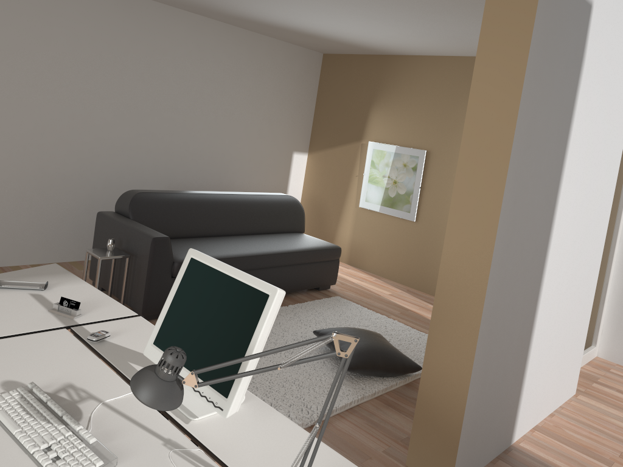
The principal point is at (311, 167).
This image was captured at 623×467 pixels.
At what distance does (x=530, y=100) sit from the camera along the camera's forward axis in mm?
2479

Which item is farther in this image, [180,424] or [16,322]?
[16,322]

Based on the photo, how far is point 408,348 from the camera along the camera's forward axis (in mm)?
4173

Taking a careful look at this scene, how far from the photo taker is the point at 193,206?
491 centimetres

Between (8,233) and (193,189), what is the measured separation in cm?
190

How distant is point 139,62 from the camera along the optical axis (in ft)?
17.5

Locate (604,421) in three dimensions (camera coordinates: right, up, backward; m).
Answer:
(1.92, -1.67, -3.52)

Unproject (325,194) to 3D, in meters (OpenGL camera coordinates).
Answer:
(0.18, -0.36, -7.02)

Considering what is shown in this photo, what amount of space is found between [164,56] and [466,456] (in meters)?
4.48

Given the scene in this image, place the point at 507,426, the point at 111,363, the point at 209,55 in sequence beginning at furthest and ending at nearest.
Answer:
the point at 209,55, the point at 507,426, the point at 111,363

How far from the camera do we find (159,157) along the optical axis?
5.65 meters

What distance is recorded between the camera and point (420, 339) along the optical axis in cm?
440

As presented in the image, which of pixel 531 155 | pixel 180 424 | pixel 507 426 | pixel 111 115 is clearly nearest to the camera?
pixel 180 424

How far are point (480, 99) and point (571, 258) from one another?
1.42 meters

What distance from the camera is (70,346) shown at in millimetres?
1931

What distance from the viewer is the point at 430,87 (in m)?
6.03

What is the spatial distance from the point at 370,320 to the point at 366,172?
226 cm

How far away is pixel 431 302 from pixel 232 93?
10.5ft

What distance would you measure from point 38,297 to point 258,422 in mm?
1279

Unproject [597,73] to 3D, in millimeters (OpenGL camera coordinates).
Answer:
(1659, 542, -3104)

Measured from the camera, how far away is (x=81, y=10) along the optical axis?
484cm

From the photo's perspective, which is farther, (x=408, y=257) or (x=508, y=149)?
(x=408, y=257)

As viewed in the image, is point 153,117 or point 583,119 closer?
point 583,119
